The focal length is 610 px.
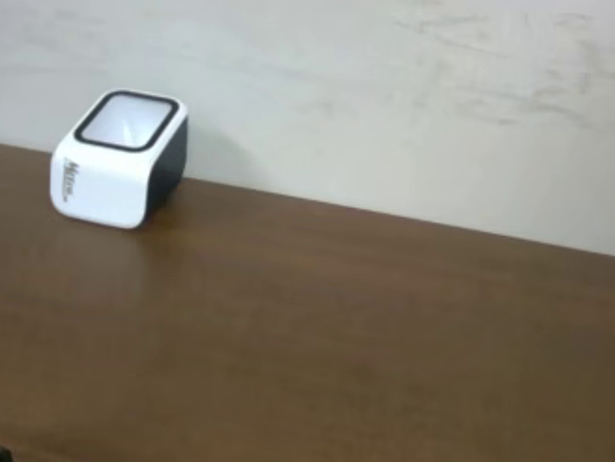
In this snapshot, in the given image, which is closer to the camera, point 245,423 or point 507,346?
point 245,423

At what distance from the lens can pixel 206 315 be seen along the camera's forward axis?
1.439 feet

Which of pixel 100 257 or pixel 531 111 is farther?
pixel 531 111

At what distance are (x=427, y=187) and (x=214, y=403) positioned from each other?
1.164ft

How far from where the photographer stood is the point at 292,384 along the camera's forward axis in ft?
1.251

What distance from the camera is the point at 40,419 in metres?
0.328

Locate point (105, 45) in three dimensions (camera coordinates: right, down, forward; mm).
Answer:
(-206, -188, 626)

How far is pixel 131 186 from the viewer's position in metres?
0.523

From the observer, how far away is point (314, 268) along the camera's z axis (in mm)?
522

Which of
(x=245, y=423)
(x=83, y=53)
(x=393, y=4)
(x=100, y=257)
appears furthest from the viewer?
(x=83, y=53)

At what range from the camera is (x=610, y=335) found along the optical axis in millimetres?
480

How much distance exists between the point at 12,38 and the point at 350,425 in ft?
1.778

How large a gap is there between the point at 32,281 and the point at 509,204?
1.473 feet

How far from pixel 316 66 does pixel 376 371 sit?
321 mm

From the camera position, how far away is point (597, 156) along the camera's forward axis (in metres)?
0.585

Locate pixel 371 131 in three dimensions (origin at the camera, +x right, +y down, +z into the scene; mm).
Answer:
(64, -99, 614)

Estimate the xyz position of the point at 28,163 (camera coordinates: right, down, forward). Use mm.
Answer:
(-296, -71, 647)

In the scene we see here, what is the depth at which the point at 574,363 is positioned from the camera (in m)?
0.439

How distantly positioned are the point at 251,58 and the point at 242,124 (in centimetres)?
6.7

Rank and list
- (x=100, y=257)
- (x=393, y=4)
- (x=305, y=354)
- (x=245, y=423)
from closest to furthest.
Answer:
(x=245, y=423), (x=305, y=354), (x=100, y=257), (x=393, y=4)

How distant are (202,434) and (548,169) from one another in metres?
0.433

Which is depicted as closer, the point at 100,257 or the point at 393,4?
the point at 100,257

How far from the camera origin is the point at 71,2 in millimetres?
614
